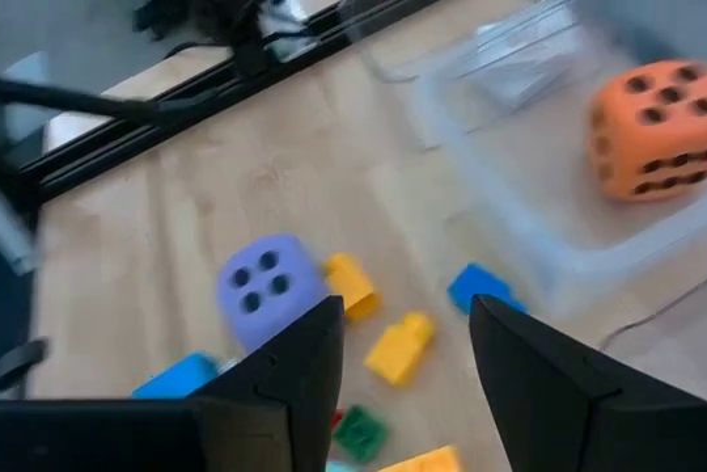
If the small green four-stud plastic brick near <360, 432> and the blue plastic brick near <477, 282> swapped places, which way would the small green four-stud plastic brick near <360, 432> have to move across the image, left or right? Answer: Right.
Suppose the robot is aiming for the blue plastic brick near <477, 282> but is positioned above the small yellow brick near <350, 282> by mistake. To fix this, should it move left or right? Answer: Right.
